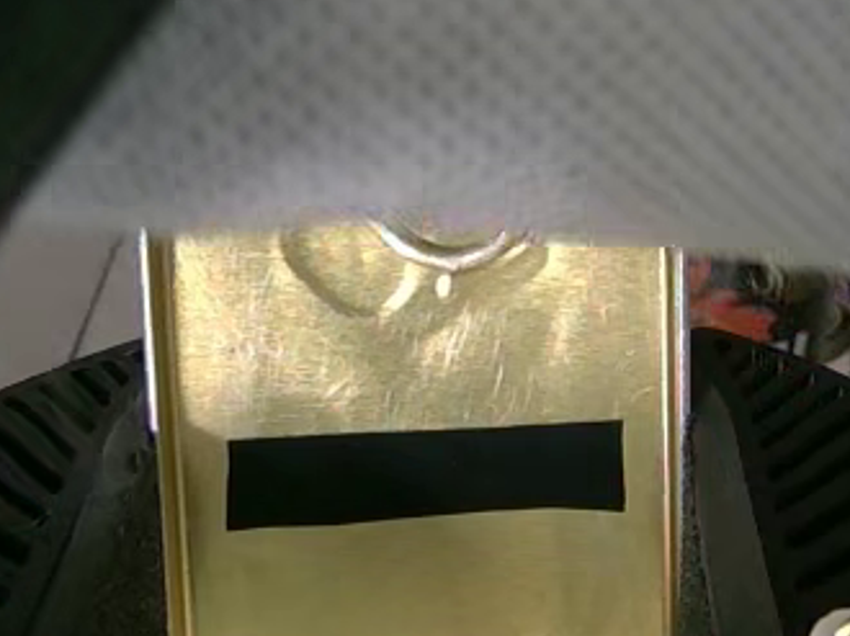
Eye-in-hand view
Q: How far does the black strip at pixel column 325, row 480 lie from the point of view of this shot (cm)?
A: 10.4 centimetres
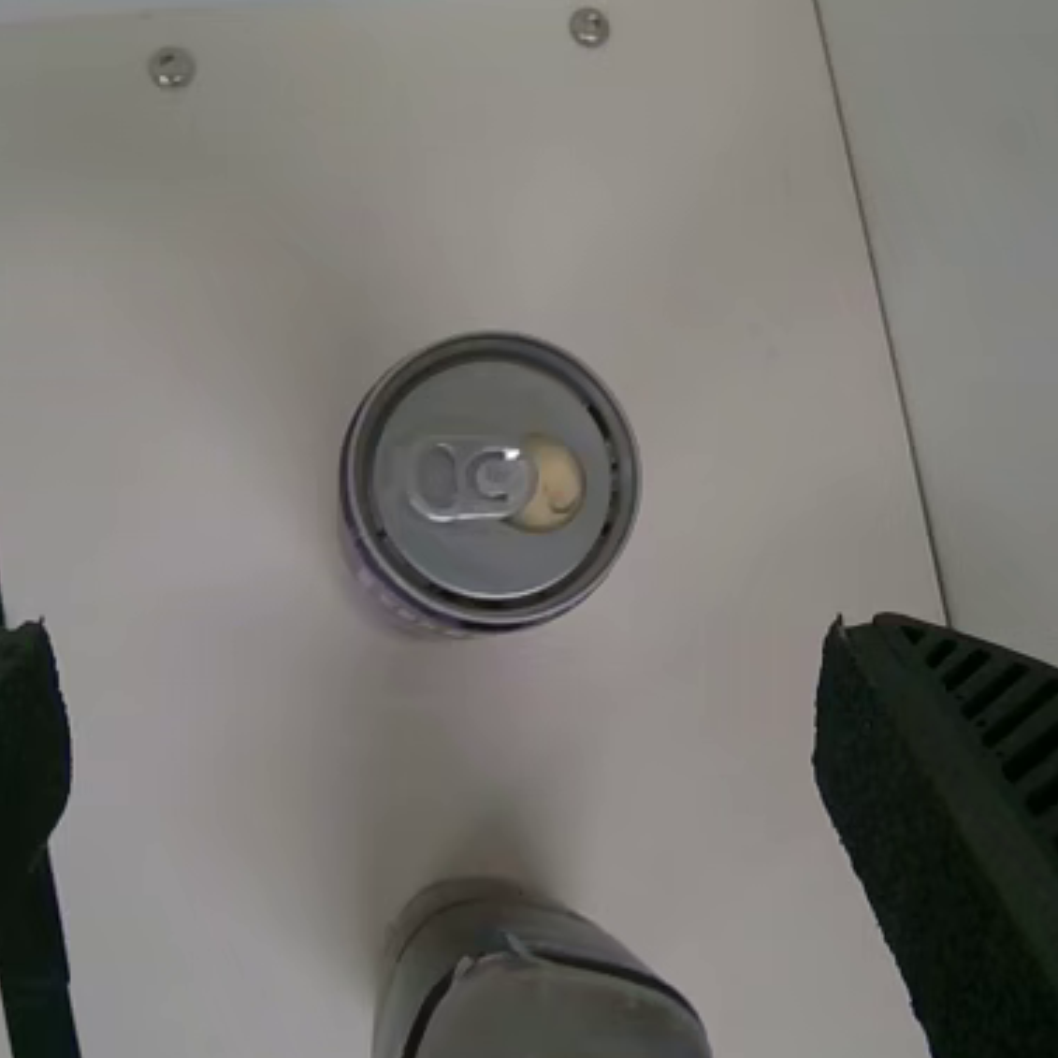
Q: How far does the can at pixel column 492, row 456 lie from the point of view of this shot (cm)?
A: 20.4 centimetres
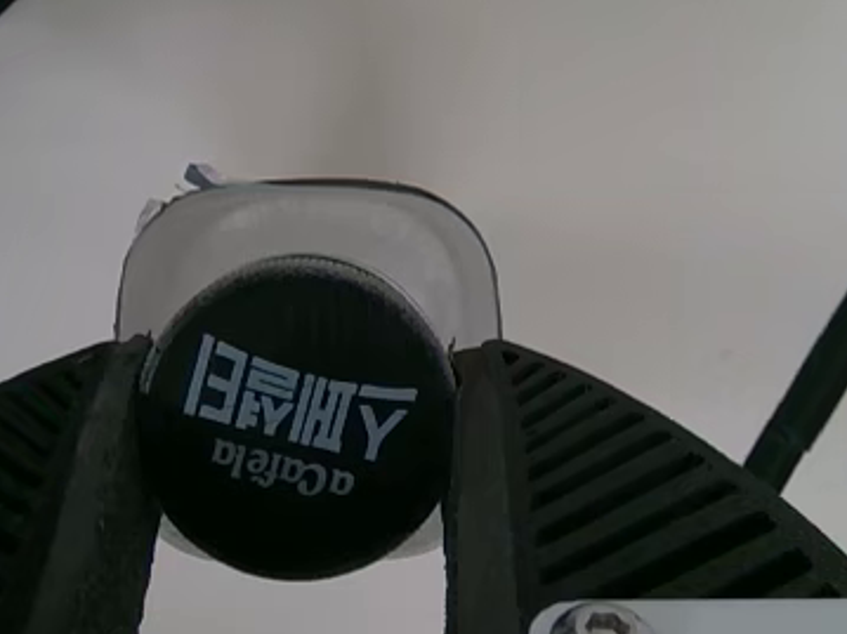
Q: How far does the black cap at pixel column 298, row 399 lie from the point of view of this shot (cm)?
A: 10.7 centimetres
